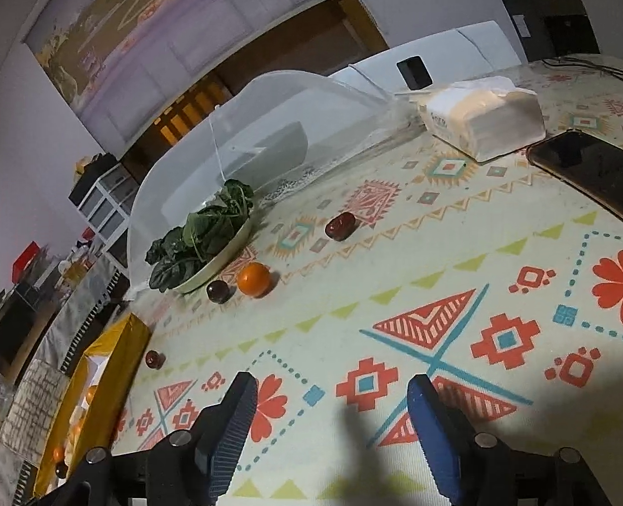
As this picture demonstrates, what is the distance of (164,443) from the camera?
6.6cm

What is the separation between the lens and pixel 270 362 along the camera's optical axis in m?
0.209

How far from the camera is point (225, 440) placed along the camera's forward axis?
74 millimetres

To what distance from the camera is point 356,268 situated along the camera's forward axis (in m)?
0.237

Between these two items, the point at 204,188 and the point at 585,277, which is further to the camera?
the point at 204,188

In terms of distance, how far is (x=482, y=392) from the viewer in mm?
111

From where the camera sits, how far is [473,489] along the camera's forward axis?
0.050 metres

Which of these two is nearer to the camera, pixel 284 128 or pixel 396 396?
pixel 396 396

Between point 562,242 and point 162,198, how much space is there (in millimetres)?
690

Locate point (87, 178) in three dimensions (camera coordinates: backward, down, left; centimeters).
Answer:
(-132.1, -46.4, 122.9)

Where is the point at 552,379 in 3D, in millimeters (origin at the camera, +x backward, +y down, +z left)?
(-94, 51, -105)

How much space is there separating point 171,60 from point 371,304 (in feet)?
5.188

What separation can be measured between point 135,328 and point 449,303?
15.83 inches

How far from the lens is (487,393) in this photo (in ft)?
0.360

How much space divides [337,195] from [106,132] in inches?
67.73

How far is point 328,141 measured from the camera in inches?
17.00

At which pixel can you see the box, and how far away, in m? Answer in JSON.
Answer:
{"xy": [123, 354], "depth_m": 0.336}

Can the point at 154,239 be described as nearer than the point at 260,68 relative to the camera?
Yes
